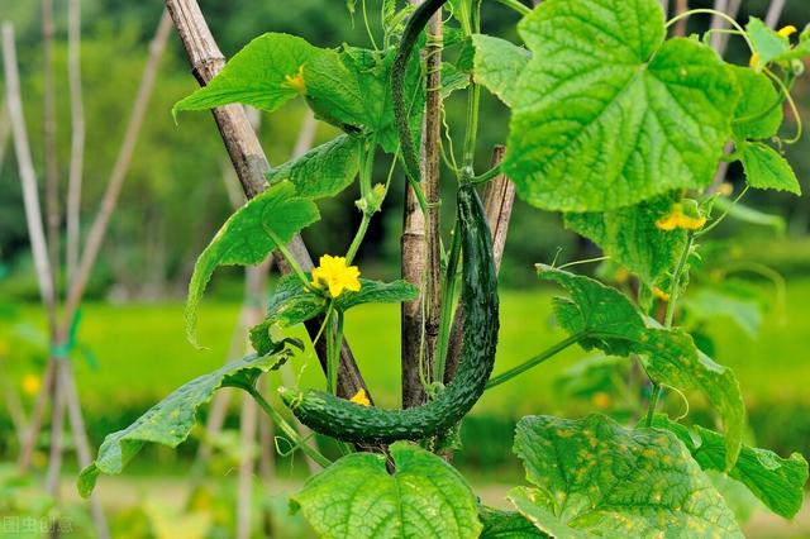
The segment joining the curved cucumber at (465,377) and the yellow cucumber flower at (680,220) has a length of 23 centimetres.
The camera sees the yellow cucumber flower at (680,220) at a depth of 143 centimetres.
The real-world distance between the plant stem at (534,361) and the bamboo stake at (498,229) is approximately 19 centimetres.
The distance from the camera to the bamboo stake at (498,229) comes out to 166 centimetres.
The plant stem at (534,361) sits 151 centimetres from the camera.
Measured from the camera, the spot at pixel (591,454) is 156 centimetres away.
Going straight from the spot at pixel (452,413) to the spot at pixel (360,60) covers 35 centimetres.
The real-world distance between the spot at pixel (591,454) and the spot at pixel (585,184) is approximately 36 centimetres.
